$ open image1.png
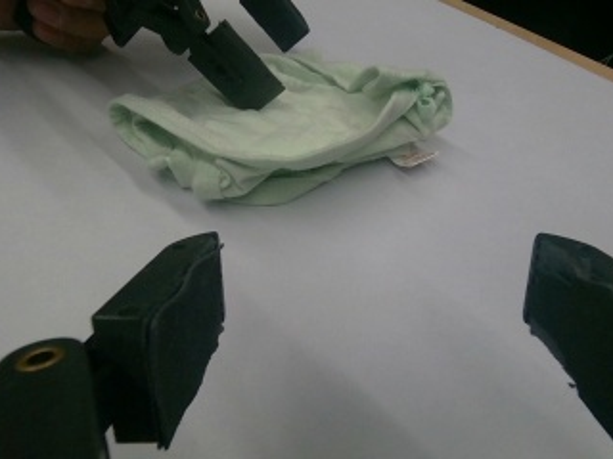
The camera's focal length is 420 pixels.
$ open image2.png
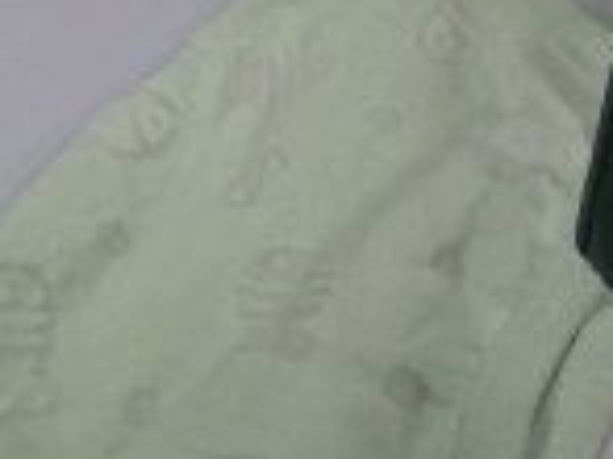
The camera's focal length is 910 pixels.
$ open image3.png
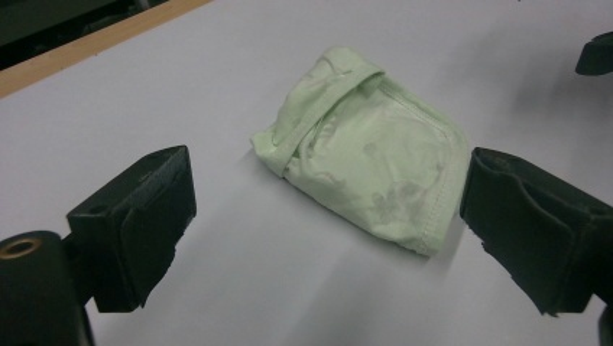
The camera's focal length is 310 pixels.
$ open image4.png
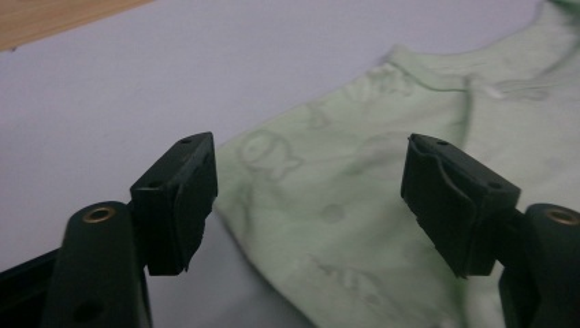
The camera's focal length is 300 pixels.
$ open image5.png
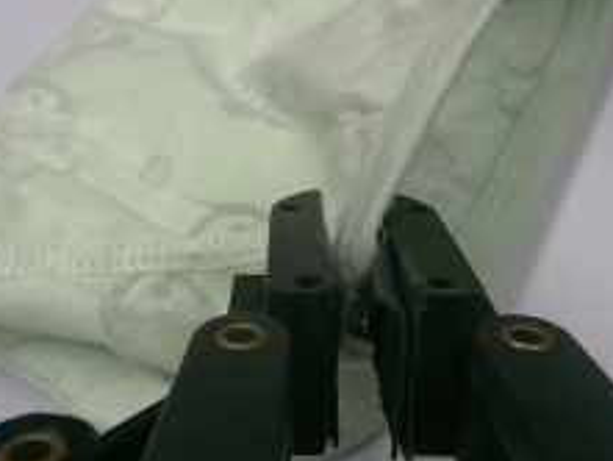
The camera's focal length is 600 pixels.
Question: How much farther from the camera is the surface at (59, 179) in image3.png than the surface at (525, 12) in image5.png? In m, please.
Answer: 0.058 m.

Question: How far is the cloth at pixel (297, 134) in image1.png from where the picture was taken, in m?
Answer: 0.189 m.

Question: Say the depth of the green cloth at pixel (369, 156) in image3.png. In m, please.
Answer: 0.179 m.

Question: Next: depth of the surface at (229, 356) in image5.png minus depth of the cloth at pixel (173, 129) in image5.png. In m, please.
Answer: -0.081 m.

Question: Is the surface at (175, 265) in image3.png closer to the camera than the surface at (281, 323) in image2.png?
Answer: Yep.

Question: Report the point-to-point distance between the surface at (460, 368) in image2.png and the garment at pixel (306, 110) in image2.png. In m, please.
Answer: 0.077 m.

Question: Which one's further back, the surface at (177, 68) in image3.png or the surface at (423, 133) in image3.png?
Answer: The surface at (177, 68) in image3.png.

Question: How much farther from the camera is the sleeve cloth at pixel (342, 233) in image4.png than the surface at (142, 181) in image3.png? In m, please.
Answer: 0.035 m.

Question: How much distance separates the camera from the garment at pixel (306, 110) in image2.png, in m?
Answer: 0.225 m.

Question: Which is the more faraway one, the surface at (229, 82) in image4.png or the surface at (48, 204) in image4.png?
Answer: The surface at (229, 82) in image4.png.

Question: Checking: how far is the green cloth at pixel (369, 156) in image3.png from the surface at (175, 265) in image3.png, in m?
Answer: 0.120 m.

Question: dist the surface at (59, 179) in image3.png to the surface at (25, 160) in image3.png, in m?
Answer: 0.037 m.

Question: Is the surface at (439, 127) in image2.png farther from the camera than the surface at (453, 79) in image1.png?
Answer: Nope.

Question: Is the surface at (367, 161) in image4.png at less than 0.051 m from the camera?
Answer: Nope.

